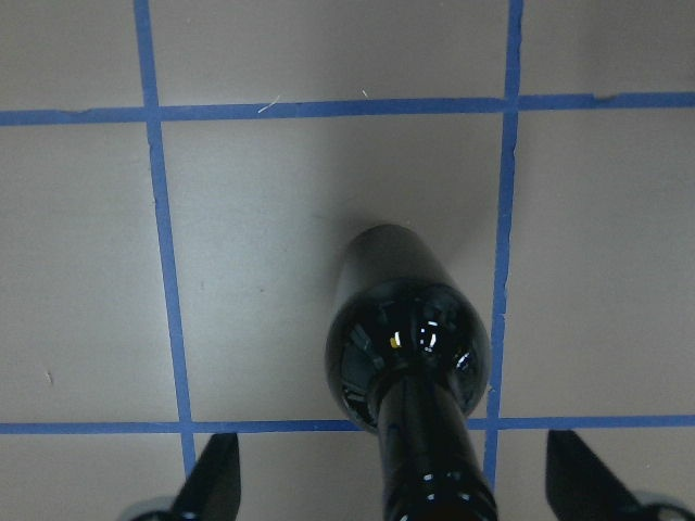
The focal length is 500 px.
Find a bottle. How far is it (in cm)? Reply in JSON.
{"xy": [406, 346], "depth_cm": 19.3}
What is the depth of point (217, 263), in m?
0.36
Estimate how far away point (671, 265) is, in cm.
35.9
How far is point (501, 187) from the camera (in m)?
0.35
